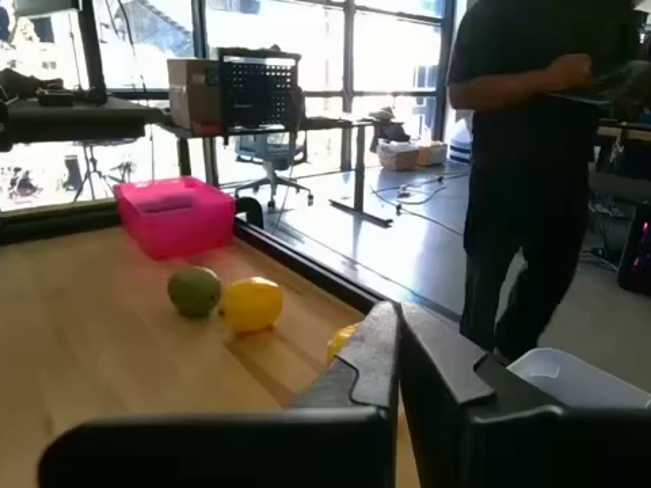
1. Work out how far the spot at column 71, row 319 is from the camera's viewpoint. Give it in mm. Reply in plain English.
The depth is 455 mm.
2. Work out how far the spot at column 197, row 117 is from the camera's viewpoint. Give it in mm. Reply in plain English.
The depth is 2431 mm.
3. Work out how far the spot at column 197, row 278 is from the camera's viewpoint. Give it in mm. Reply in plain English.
The depth is 453 mm.
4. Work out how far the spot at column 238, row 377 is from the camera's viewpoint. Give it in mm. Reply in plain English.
The depth is 368 mm.
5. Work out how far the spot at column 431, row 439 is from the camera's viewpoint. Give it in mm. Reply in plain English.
The depth is 73 mm.
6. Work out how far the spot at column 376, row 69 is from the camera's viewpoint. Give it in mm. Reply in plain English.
The depth is 5078 mm.
